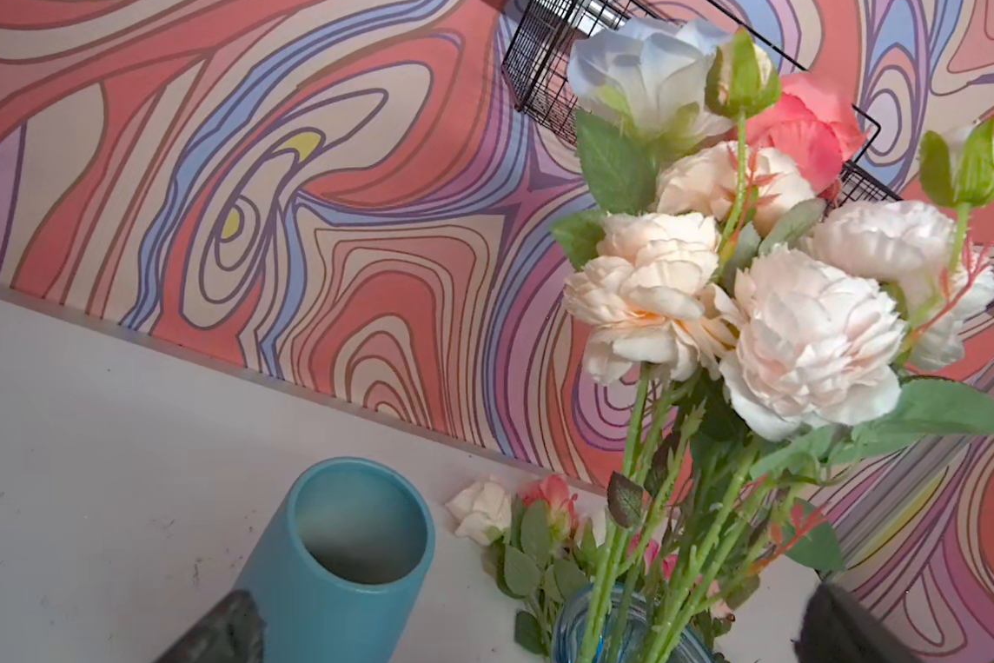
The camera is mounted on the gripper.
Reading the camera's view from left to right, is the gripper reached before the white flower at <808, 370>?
Yes
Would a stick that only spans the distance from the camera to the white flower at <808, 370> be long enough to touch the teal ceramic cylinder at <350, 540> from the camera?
No
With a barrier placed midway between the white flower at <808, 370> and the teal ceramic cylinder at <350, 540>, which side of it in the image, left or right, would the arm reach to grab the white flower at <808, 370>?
Right
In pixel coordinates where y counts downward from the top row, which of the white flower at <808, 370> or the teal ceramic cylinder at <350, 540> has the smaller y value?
The white flower
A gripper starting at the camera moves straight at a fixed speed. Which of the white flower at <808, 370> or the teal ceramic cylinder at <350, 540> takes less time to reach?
The white flower
